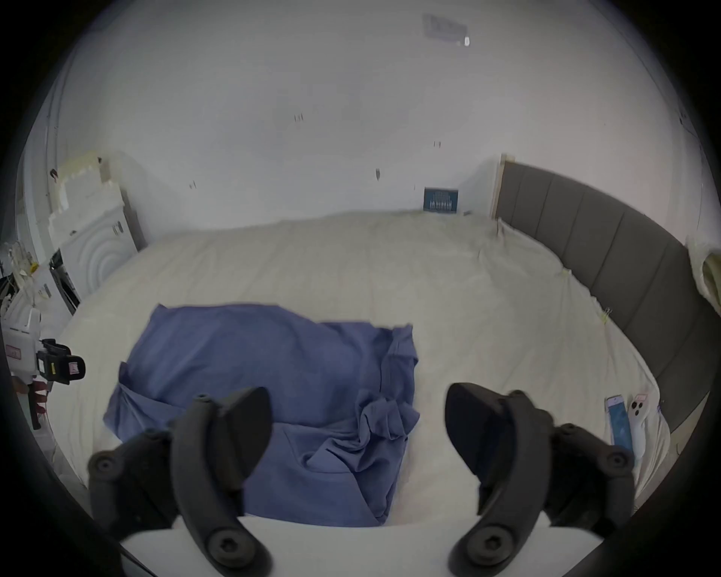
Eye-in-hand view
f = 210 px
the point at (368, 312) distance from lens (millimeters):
405
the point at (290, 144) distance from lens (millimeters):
778
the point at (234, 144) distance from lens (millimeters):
742
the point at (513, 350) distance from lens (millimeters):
305
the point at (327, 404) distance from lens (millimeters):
255
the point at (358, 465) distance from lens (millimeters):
189
